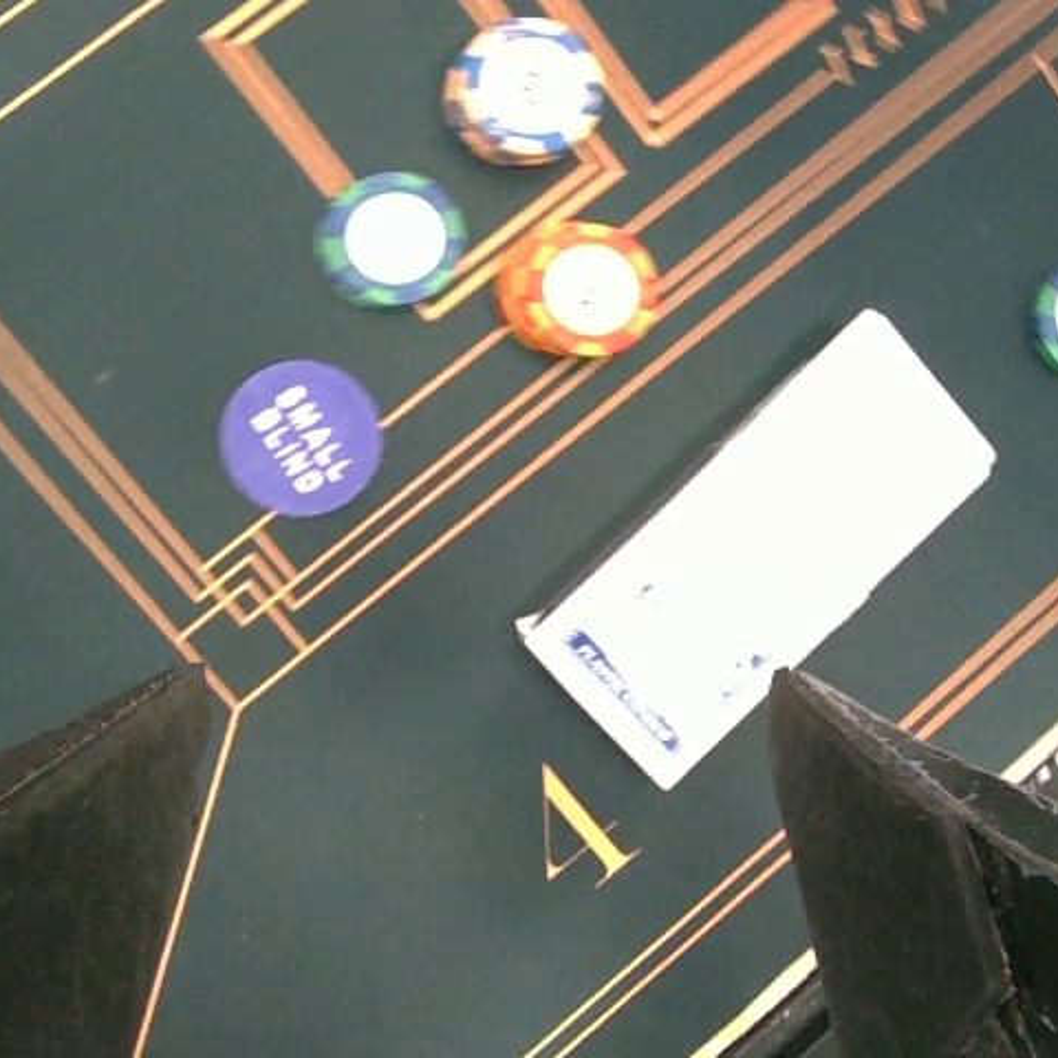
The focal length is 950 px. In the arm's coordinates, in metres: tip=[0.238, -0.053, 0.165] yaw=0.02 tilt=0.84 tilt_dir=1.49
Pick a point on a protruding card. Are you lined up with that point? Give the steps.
Protruding card: at (851, 463)
Spot straight below the gripper: (453, 609)
Gap right in the image ≈ 0.126 m
Gap up in the image ≈ 0.047 m
Image right, in the arm's axes = (cos(yaw), sin(yaw)) = (cos(0.02), sin(0.02)) = (1.000, 0.020)
Image up, in the arm's axes = (-sin(yaw), cos(yaw)) = (-0.020, 1.000)
Move = gap right × image right + gap up × image up = 0.126 × (1.000, 0.020) + 0.047 × (-0.020, 1.000) = (0.125, 0.050) m
Goal = tip + move = (0.238, -0.053) + (0.125, 0.050) = (0.363, -0.003) m
Length of the move = √(0.125² + 0.050²) = 0.135 m
Lined up (within 0.02 m)? 0.135 ≥ 0.02, so no
